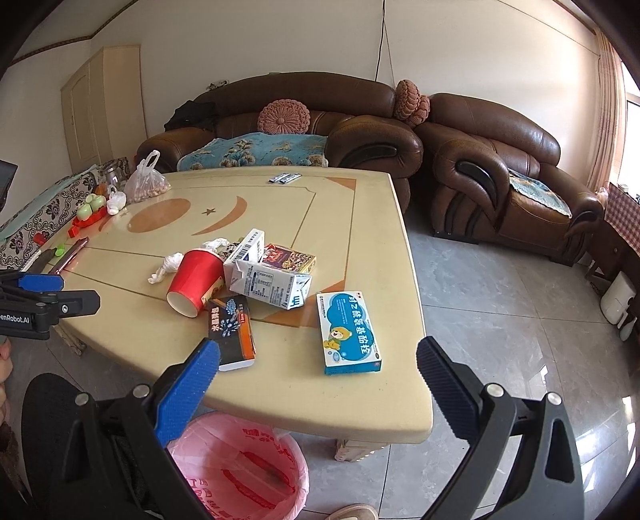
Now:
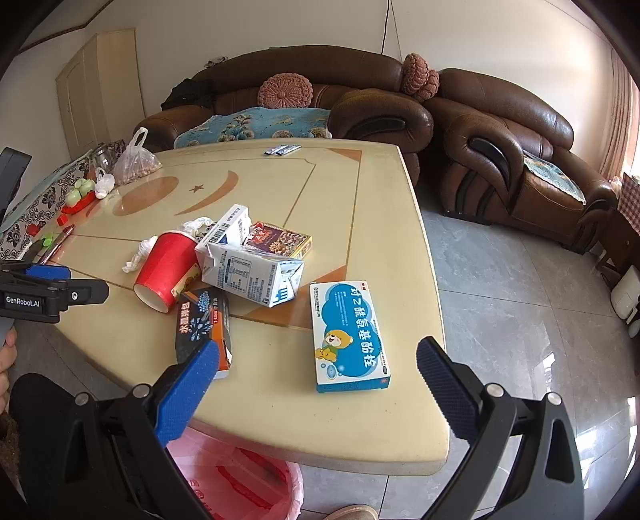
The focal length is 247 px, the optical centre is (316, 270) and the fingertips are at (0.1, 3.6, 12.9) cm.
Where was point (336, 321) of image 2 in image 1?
[338, 320]
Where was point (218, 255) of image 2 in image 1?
[245, 269]
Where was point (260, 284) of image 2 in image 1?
[280, 291]
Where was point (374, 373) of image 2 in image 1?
[368, 358]
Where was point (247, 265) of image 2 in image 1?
[270, 277]
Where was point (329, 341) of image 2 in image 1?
[333, 335]
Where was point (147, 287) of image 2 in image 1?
[181, 294]
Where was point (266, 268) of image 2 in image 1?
[286, 279]
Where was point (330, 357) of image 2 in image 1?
[334, 346]
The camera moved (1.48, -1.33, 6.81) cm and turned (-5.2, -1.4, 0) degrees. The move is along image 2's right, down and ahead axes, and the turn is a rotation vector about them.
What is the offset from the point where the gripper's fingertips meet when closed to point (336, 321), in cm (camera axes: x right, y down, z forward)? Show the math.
In image 1: (338, 320)
Lens distortion: small
Corrected for the turn = (338, 320) rotated by (5.2, 1.4, 0) degrees = (344, 297)
Parallax in y = 297 - 321 = -24 px
Pixels from centre = 297 - 270 = 27 px
Depth = (focal length * move down - pixels from centre * move ahead) / parallax = (247 * (-1.33) - 27 * 6.81) / (-24) = (-328.51 - 183.87) / (-24) = -512.38 / (-24) = 21.3 cm
Right of the camera = (x - centre x) * depth / focal length = (336 - 316) * 21.3 / 247 = 1.7 cm
Down from the camera = (y - centre y) * depth / focal length = (321 - 270) * 21.3 / 247 = 4.4 cm
Offset = (right, down, depth) - fingertips = (1.7, 4.4, 21.3) - (0.1, 3.6, 12.9) = (1.6, 0.8, 8.4) cm
Between the fingers? no
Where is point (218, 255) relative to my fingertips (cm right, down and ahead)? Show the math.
In image 1: (245, 269)
Lens distortion: too large to triangulate
Depth: about 22.0 cm
Right of the camera: about -9.3 cm
Down from the camera: about -1.4 cm
Offset = (right, down, depth) - fingertips = (-9.3, -1.4, 22.0) - (0.1, 3.6, 12.9) = (-9.4, -5.0, 9.1) cm
Between the fingers? no
